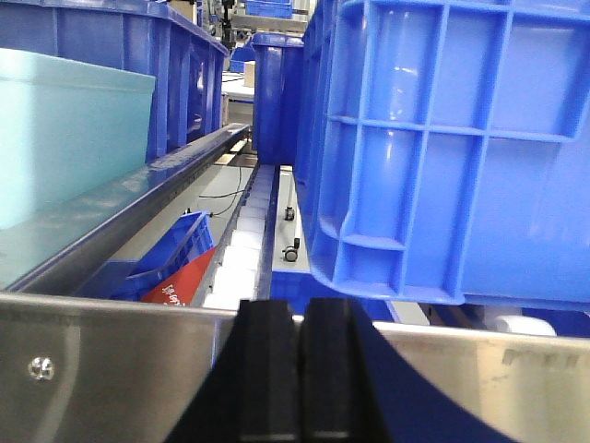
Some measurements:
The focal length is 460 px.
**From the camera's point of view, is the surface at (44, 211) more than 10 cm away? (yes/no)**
Yes.

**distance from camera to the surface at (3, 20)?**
44.6 cm.

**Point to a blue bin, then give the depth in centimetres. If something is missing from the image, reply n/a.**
(64, 139), 30.9 cm

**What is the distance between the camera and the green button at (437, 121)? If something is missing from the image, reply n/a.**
n/a

